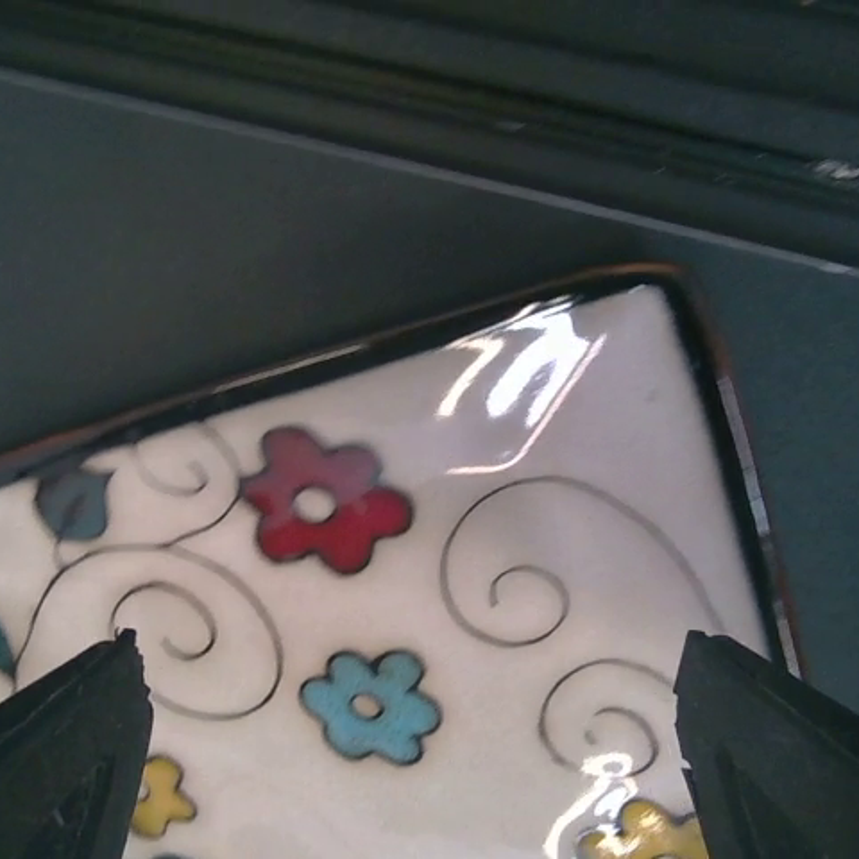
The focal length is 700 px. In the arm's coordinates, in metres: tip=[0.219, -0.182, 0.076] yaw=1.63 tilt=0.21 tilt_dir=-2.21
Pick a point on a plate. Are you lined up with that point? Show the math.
Plate: pixel (412, 562)
Spot straight below the gripper: (453, 504)
Offset right in the picture ≈ -0.009 m
Offset up in the picture ≈ -0.015 m
Picture right, in the arm's axes = (cos(yaw), sin(yaw)) = (cos(1.63), sin(1.63)) = (-0.059, 0.998)
Picture up, in the arm's axes = (-sin(yaw), cos(yaw)) = (-0.998, -0.059)
Move = offset right × picture right + offset up × picture up = -0.009 × (-0.059, 0.998) + (-0.015) × (-0.998, -0.059) = (0.016, -0.008) m
New position = tip + move = (0.219, -0.182) + (0.016, -0.008) = (0.235, -0.190) m
Length of the move = √(0.016² + (-0.008)²) = 0.018 m
Lined up (within 0.02 m)? 0.018 < 0.02, so yes
